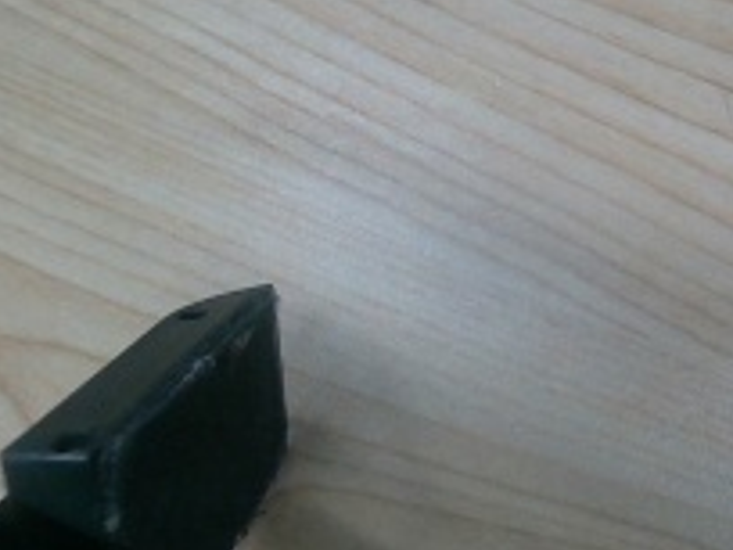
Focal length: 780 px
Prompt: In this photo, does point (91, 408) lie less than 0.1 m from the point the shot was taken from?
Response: Yes

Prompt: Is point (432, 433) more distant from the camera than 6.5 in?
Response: No

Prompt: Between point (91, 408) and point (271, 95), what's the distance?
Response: 82 mm

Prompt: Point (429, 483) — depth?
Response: 105 mm

